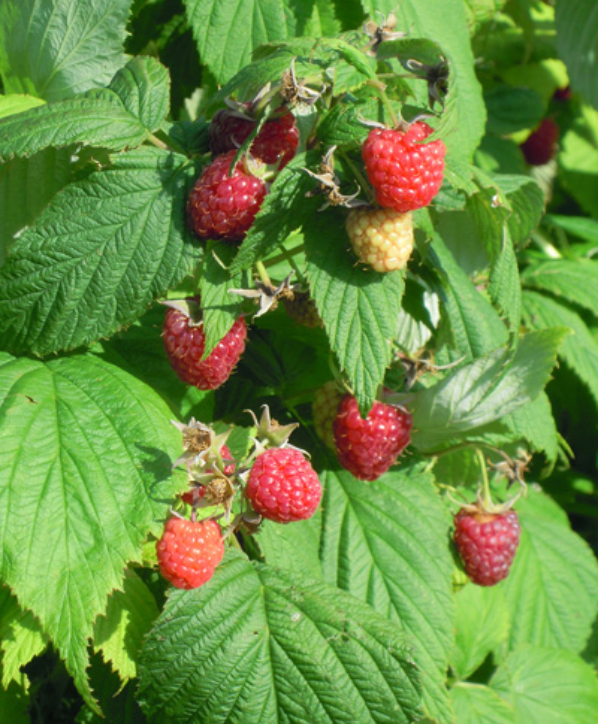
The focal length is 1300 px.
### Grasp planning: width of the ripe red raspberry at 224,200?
approx. 2.0 cm

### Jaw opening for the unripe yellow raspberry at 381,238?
approx. 1.8 cm

